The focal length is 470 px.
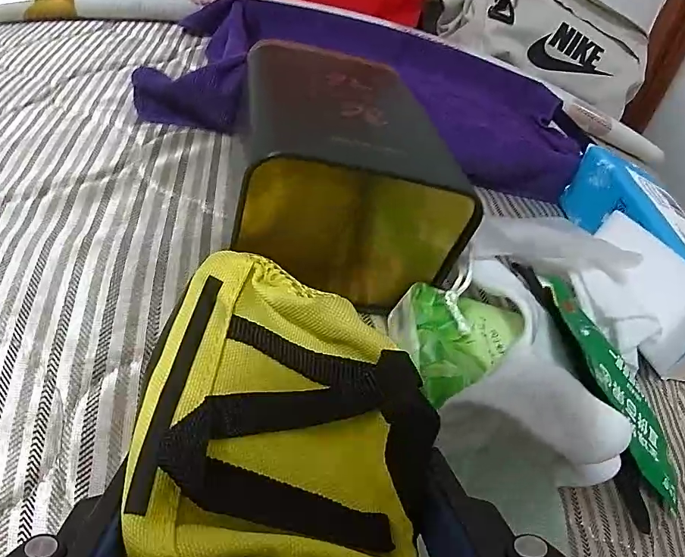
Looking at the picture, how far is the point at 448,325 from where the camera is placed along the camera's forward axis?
153 mm

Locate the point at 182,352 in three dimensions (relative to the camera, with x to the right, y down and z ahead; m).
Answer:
(-0.038, 0.017, 0.105)

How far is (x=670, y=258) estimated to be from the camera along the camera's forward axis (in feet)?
0.643

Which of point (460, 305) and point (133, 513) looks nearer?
point (133, 513)

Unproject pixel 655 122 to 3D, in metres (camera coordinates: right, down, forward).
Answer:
(0.592, -0.308, 0.693)

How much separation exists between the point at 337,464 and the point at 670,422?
22.3 centimetres

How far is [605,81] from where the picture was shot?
0.518 metres

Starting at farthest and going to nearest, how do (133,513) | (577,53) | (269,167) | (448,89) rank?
1. (577,53)
2. (448,89)
3. (269,167)
4. (133,513)

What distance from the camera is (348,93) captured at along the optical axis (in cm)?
17.5

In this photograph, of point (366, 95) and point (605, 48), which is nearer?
point (366, 95)

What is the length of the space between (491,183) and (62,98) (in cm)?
28.3

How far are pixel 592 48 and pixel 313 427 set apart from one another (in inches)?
24.57

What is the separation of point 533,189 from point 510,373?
223 mm

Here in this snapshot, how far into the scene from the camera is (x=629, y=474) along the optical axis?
0.538ft

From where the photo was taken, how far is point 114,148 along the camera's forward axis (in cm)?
21.4

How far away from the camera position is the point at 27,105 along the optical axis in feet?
0.750

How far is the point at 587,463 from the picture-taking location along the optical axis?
0.433ft

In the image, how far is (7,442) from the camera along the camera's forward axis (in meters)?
0.104

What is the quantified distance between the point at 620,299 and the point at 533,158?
0.439 ft

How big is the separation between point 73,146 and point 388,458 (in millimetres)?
217

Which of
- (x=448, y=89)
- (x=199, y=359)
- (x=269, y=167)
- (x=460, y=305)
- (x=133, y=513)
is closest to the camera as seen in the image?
(x=133, y=513)

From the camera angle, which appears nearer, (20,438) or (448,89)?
(20,438)

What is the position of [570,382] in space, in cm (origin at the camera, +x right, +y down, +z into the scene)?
(7.4, 3.1, 13.4)
